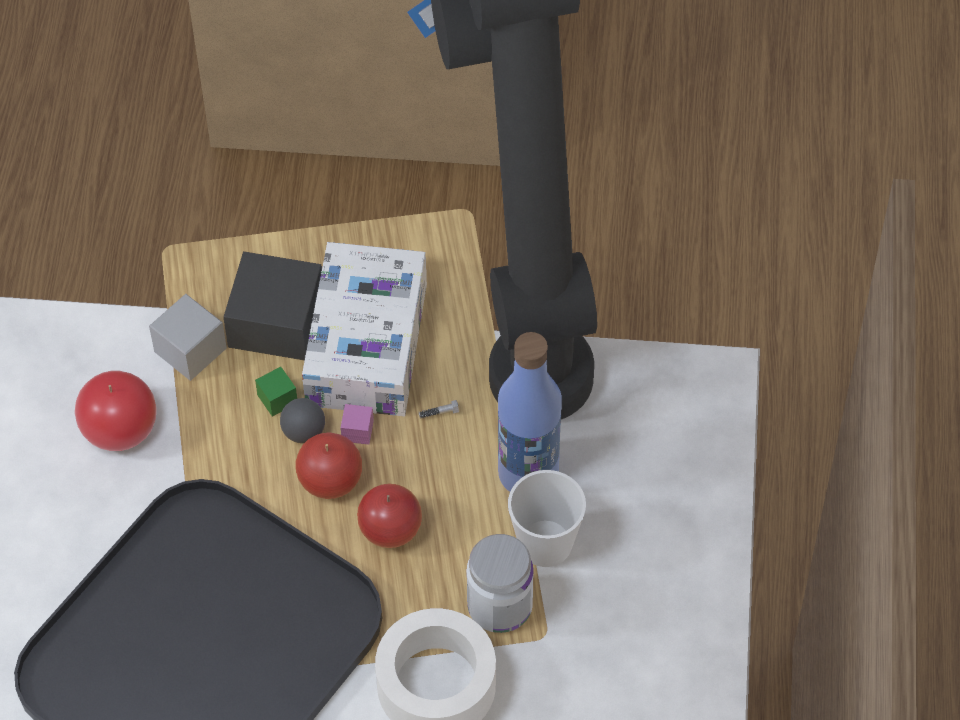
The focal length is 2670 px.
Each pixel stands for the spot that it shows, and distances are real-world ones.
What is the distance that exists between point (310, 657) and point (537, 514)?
26.2 centimetres

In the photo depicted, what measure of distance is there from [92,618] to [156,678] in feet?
0.30

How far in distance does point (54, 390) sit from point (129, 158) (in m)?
1.07

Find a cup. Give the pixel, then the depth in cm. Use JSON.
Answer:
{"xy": [547, 515], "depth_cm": 260.2}

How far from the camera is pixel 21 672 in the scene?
8.287 ft

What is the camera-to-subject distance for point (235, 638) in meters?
2.54

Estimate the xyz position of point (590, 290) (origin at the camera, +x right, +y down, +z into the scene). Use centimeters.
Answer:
(10.5, -6.6, 254.1)

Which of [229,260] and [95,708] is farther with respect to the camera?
[229,260]

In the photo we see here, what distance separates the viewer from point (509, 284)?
253.9 centimetres

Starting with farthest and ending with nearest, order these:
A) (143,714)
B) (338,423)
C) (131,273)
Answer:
1. (131,273)
2. (338,423)
3. (143,714)

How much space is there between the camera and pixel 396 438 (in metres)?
2.66

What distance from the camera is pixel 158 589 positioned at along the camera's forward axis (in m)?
2.57

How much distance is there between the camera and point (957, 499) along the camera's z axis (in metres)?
3.43

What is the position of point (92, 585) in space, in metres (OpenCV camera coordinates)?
(-0.373, 0.217, 2.574)

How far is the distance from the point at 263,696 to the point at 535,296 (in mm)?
456

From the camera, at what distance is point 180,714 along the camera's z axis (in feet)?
8.21

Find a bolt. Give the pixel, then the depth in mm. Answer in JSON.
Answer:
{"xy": [440, 410], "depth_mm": 2669}

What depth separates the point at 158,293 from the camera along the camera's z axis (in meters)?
3.60

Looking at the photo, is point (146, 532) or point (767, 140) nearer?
point (146, 532)
